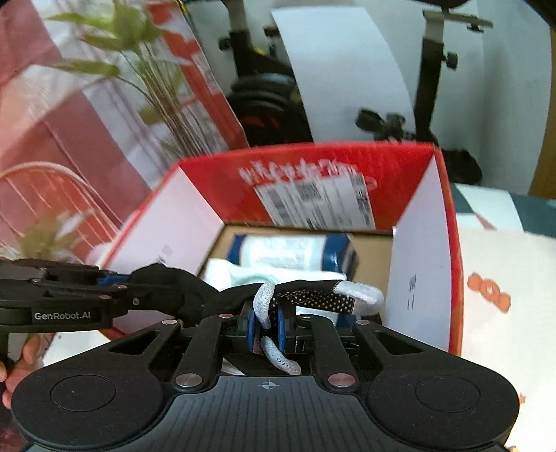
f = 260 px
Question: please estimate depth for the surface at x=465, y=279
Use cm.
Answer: 22.3

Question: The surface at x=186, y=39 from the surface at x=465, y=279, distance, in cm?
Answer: 84.5

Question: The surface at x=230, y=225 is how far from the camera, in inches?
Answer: 15.5

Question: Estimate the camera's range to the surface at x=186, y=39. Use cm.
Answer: 55.5

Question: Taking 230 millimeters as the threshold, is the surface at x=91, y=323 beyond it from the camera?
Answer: No

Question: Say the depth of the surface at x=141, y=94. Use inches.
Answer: 19.9

